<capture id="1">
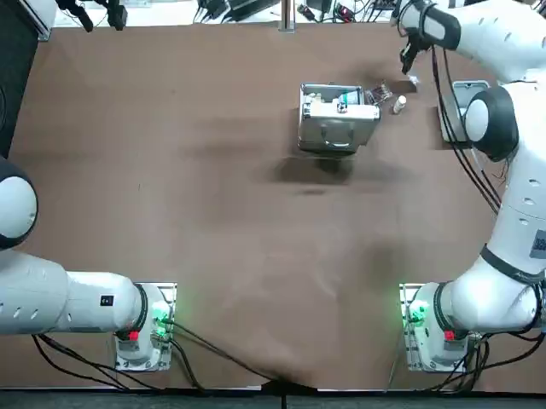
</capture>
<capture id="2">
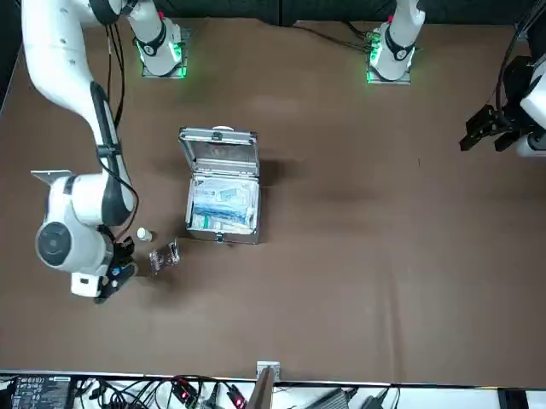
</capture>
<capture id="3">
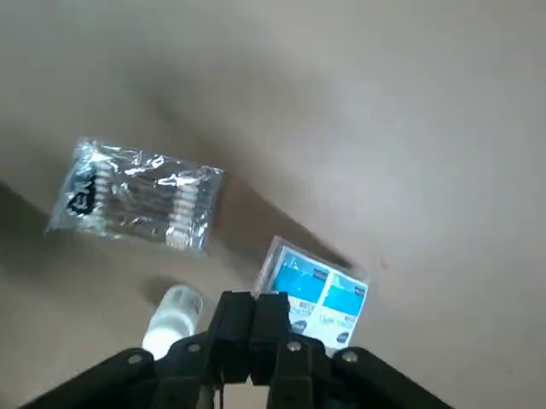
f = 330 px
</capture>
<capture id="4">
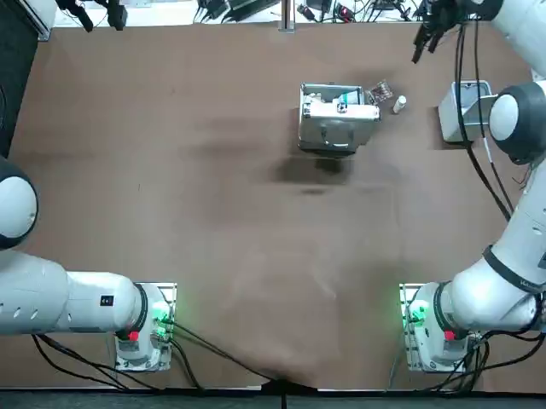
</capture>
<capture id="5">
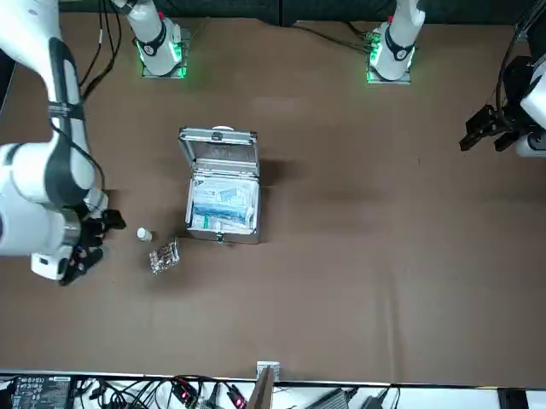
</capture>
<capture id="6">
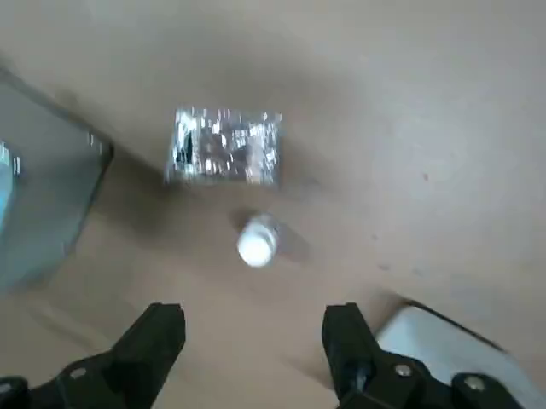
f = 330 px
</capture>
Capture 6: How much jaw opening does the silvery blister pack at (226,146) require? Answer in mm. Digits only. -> 73
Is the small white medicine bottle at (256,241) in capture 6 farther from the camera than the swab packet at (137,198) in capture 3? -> yes
